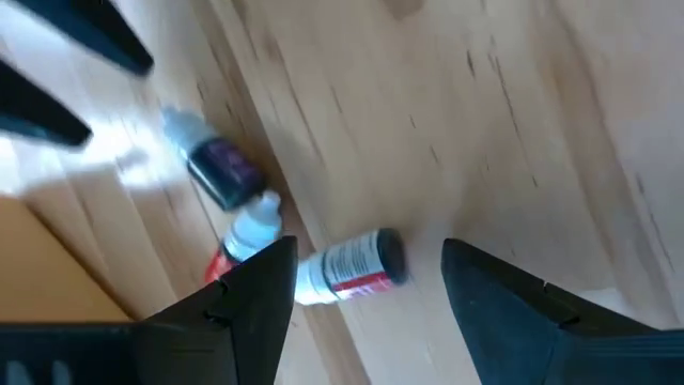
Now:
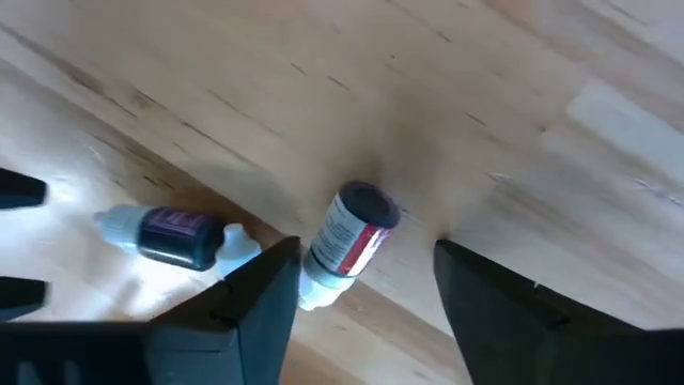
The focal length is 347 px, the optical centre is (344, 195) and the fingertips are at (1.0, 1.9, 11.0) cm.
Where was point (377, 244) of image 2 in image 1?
[376, 289]
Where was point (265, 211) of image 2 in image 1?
[304, 200]
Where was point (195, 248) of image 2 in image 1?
[233, 193]
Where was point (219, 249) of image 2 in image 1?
[250, 204]
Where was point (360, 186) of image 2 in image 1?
[394, 238]
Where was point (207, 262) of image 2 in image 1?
[234, 206]
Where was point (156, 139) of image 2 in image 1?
[259, 85]
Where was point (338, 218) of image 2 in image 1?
[365, 249]
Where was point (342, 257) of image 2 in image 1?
[345, 278]
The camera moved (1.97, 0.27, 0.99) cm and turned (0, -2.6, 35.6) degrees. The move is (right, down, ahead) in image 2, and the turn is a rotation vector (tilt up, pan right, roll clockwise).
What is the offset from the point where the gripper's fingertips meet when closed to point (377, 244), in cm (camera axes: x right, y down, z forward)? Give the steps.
Same point in image 1: (376, 289)
Lens distortion: small
Corrected for the turn = (376, 289) rotated by (0, 2.6, -35.6) degrees = (440, 249)
Disparity in x = 440 - 377 = 63 px
Pixels from centre = 440 - 344 = 96 px
Depth = (focal length × move right - pixels from centre × move ahead) / disparity = (347 × 1.97 - 96 × 0.99) / 63 = (683.59 - 95.04) / 63 = 588.55 / 63 = 9.3 cm
Right of the camera = (x - centre x) × depth / focal length = (377 - 344) × 9.3 / 347 = 0.9 cm
Down from the camera = (y - centre y) × depth / focal length = (244 - 195) × 9.3 / 347 = 1.3 cm
From the fingertips = (right, down, depth) - fingertips = (0.9, 1.3, 9.3) - (1.0, 1.9, 11.0) = (-0.1, -0.6, -1.7) cm
If I closed now, would that point be between the fingertips? maybe
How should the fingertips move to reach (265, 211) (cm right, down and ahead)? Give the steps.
Same point in image 1: (304, 200)
Lens distortion: small
Corrected for the turn = (304, 200) rotated by (0, 2.6, -35.6) degrees = (329, 218)
Disparity in x = 329 - 265 = 64 px
Pixels from centre = 329 - 344 = -15 px
Depth = (focal length × move right - pixels from centre × move ahead) / disparity = (347 × 1.97 - (-15) × 0.99) / 64 = (683.59 - (-14.85)) / 64 = 698.44 / 64 = 10.9 cm
Right of the camera = (x - centre x) × depth / focal length = (265 - 344) × 10.9 / 347 = -2.5 cm
Down from the camera = (y - centre y) × depth / focal length = (211 - 195) × 10.9 / 347 = 0.5 cm
From the fingertips = (right, down, depth) - fingertips = (-2.5, 0.5, 10.9) - (1.0, 1.9, 11.0) = (-3.5, -1.4, -0.1) cm
If I closed now, would that point be between the fingertips? maybe
